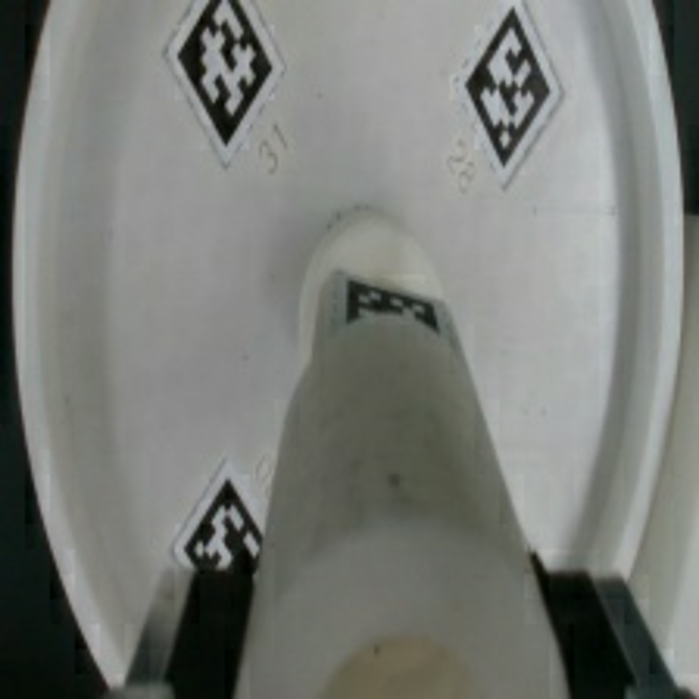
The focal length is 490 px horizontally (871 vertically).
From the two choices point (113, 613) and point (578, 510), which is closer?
point (113, 613)

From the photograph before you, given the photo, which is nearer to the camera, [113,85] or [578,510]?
[113,85]

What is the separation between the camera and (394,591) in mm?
62

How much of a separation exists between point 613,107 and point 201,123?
0.132 meters

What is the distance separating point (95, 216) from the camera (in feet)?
0.484

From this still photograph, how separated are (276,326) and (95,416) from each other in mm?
57

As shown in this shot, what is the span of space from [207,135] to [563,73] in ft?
0.373

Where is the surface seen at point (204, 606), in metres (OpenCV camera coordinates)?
(-0.024, 0.024, 0.080)

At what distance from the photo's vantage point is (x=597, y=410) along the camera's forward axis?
6.89 inches

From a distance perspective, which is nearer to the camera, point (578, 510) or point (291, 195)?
point (291, 195)

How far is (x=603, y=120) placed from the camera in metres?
0.163

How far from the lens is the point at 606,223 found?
16.8 centimetres

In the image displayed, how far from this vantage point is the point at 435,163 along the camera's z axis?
16.0 cm

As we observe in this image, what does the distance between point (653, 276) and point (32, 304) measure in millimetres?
191

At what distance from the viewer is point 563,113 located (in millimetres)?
162

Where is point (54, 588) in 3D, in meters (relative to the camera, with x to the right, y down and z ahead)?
(-0.098, 0.045, 0.162)

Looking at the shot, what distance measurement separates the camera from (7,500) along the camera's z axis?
0.516 feet

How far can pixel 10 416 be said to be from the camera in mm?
154

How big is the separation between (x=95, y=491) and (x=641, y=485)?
17.6 cm

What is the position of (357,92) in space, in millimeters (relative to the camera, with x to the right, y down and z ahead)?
(1, -44, 155)

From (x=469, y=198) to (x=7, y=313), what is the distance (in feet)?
0.479
